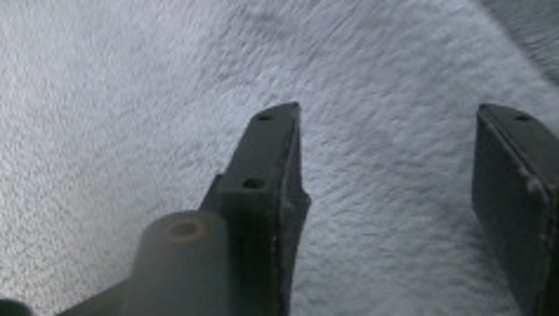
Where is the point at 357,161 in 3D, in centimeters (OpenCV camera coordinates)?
(2.0, 0.1, 12.7)

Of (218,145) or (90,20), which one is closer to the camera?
(218,145)

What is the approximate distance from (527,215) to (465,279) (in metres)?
0.033

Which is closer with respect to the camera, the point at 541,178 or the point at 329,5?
the point at 541,178

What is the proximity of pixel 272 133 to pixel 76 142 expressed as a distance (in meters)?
0.107

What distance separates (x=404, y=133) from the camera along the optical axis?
120 millimetres

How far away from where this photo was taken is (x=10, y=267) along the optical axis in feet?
0.534

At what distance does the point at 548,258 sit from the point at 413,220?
4.5 cm

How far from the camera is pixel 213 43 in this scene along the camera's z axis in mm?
161

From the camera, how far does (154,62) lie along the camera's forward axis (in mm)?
170

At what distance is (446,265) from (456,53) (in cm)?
4.7

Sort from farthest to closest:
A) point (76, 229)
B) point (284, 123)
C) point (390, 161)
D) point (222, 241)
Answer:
1. point (76, 229)
2. point (390, 161)
3. point (284, 123)
4. point (222, 241)

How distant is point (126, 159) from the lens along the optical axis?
16.4 centimetres

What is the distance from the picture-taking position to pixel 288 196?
0.272 feet

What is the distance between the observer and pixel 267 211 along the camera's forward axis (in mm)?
73

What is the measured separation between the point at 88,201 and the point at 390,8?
107mm

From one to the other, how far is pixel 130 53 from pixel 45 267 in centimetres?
7.0

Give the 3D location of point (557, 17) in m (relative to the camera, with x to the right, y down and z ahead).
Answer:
(0.064, -0.032, 0.108)

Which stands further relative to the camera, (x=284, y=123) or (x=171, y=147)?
(x=171, y=147)

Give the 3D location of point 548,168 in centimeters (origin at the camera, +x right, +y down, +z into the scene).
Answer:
(3.9, 0.2, 7.0)

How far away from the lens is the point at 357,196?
0.124 metres

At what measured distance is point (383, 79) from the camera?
12.4 centimetres

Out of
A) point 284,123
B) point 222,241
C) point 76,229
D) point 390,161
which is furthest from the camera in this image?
point 76,229
